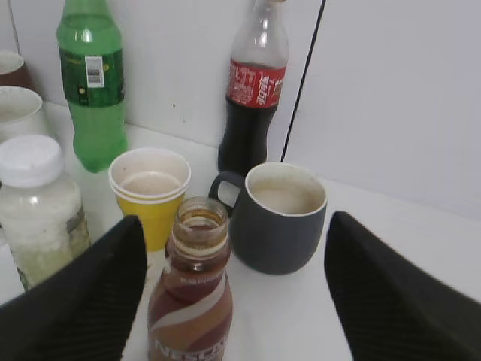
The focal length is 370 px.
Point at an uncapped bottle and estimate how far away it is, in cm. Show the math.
Position in the image: (192, 301)
Edges: (159, 279), (228, 279)
Apparent size = 228 - 159 = 69 px
Actual size ≈ 4.0 cm
Depth = focal length · actual size / apparent size = 370 · 4.0 / 69 = 21.4 cm
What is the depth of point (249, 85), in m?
0.378
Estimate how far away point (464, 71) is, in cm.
37.9
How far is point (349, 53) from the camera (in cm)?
39.9
